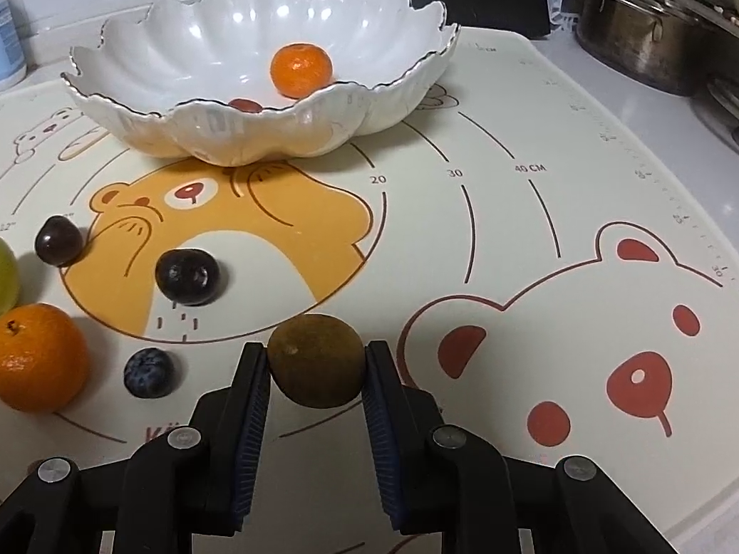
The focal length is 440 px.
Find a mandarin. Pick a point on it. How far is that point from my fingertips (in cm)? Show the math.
Where the fingertips would meet: pixel (317, 360), depth ≈ 12.9 cm
Mandarin: pixel (301, 70), depth ≈ 29.4 cm
Ahead = object depth - fingertip depth = 29.4 - 12.9 = 16.5 cm
Right of the fingertips ≈ -1.0 cm
Down from the fingertips ≈ -15.5 cm
Total distance = √(ahead² + right² + down²) = √(16.5² + (-1.0)² + (-15.5)²) = 22.7 cm
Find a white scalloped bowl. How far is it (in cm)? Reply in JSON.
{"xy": [237, 138], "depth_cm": 21.0}
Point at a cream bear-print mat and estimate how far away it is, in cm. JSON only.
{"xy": [558, 248], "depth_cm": 21.2}
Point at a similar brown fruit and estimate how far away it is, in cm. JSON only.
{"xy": [317, 360], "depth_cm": 10.2}
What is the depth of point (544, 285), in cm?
19.5
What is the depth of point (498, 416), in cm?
15.0
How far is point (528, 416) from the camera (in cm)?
14.8
